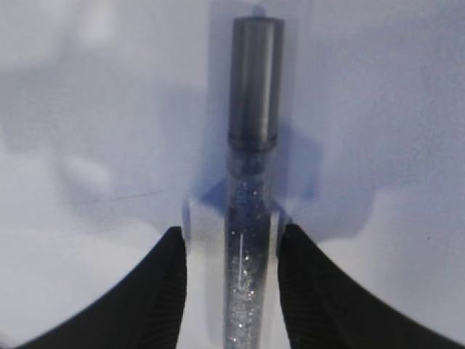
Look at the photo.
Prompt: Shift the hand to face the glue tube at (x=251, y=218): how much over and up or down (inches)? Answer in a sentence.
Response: Before approaching the glue tube at (x=251, y=218), the arm must first move 0.2 in right and 0.5 in up.

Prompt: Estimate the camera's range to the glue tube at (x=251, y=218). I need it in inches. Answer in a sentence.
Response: The distance between the lens and the glue tube at (x=251, y=218) is 4.3 in.

